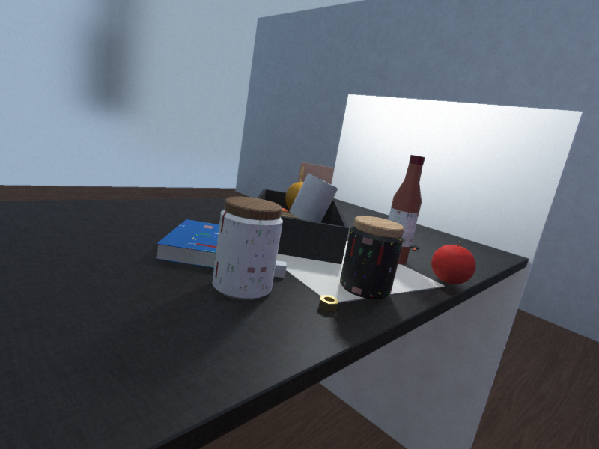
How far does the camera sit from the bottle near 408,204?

~78.1 centimeters

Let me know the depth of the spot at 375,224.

~59.1 centimeters

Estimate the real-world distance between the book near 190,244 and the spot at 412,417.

~116.1 centimeters

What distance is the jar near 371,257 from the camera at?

~58.2 centimeters

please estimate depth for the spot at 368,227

~58.1 centimeters

